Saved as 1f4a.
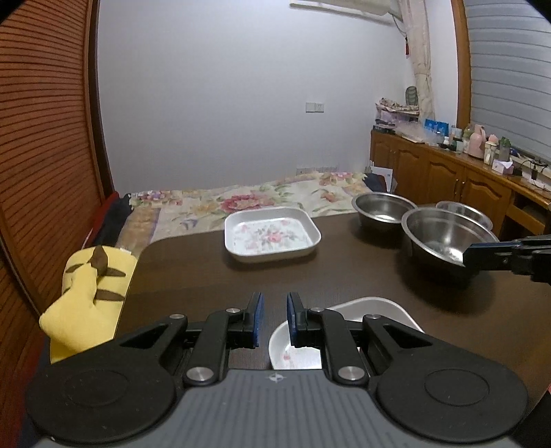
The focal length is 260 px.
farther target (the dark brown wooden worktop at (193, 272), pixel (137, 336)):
dark brown wooden worktop at (193, 272)
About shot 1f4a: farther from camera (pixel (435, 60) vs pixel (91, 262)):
pixel (435, 60)
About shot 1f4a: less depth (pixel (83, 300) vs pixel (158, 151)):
pixel (83, 300)
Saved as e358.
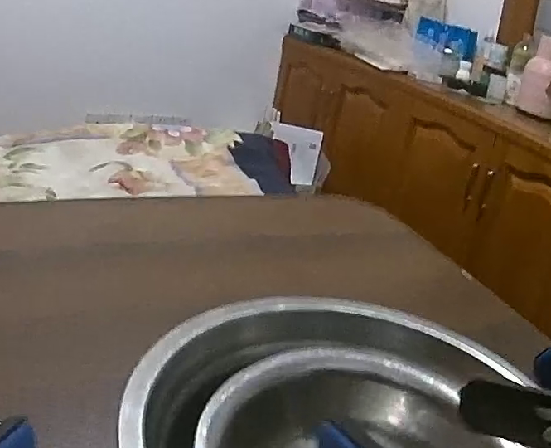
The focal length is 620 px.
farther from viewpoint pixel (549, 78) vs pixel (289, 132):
pixel (289, 132)
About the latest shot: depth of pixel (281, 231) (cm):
48.1
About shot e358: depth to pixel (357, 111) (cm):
206.3
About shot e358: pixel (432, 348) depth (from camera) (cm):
24.4
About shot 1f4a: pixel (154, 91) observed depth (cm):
166.1
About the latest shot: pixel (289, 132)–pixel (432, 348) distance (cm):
208.8
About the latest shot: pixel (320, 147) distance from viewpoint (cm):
223.3
